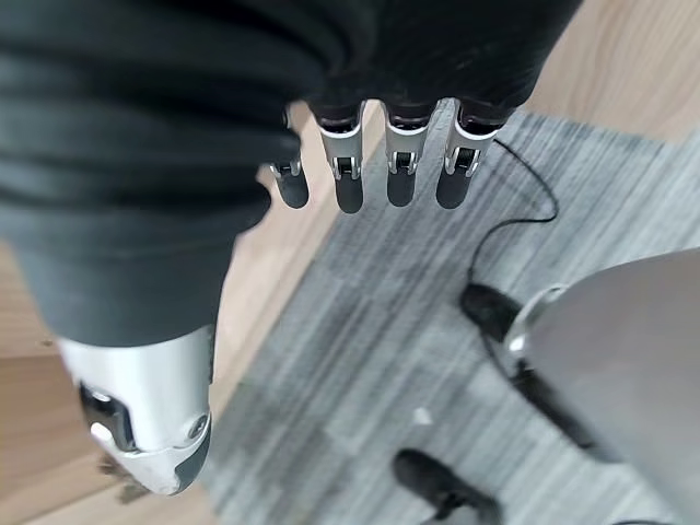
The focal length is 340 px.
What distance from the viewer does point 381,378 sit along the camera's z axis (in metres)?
0.625

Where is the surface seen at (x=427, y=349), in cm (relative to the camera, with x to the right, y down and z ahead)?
(16.2, 12.3, 60.1)

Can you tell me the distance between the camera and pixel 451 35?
0.206 ft

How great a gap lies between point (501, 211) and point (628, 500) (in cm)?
45.7

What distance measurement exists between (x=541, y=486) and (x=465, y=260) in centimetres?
36.2

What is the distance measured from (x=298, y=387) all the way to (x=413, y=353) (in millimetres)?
239

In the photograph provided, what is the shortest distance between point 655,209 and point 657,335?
1.718 ft

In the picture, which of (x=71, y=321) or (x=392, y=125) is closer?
(x=71, y=321)

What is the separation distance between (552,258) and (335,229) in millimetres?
376

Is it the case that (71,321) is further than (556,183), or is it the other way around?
(556,183)

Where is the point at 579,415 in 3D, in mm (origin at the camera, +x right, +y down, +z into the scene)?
(123, 68, 174)

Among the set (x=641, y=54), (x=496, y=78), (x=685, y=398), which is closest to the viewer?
(x=496, y=78)

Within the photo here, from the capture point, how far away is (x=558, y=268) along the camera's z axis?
21.39 inches

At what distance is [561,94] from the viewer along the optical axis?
1.517ft

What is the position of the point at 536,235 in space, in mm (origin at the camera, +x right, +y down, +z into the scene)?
(326, -69, 558)

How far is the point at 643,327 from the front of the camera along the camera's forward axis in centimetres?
13.9

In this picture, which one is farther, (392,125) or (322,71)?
(392,125)

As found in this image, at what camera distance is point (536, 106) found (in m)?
0.507

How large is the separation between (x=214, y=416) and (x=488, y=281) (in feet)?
1.990

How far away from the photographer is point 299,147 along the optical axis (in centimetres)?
7.7

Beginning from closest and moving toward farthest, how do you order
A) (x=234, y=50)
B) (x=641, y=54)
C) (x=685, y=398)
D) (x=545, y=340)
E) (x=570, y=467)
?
(x=234, y=50)
(x=685, y=398)
(x=545, y=340)
(x=641, y=54)
(x=570, y=467)

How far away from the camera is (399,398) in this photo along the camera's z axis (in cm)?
61.0

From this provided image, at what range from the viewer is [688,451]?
0.379 feet
